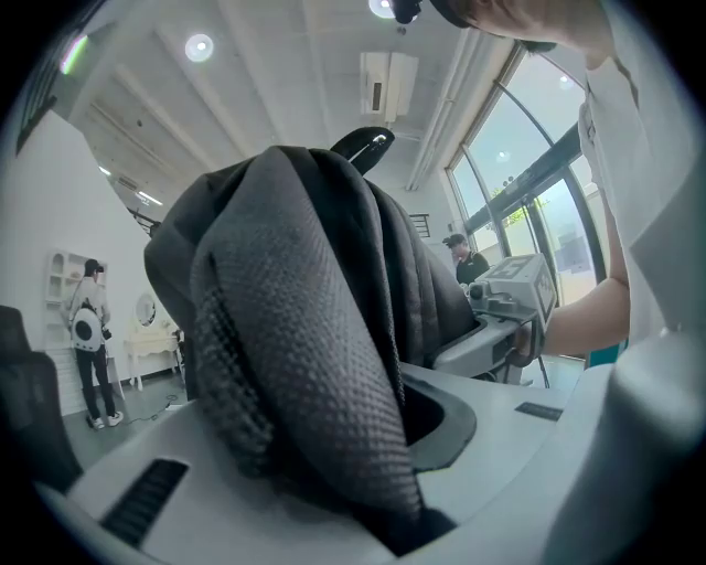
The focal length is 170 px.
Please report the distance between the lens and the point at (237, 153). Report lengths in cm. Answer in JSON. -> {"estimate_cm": 359}
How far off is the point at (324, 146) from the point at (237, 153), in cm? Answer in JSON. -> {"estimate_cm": 263}
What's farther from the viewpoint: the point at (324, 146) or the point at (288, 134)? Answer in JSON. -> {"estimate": "point at (324, 146)"}
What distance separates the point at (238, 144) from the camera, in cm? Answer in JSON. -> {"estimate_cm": 331}
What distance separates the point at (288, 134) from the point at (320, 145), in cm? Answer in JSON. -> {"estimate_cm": 98}
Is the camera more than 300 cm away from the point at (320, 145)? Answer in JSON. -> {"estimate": true}
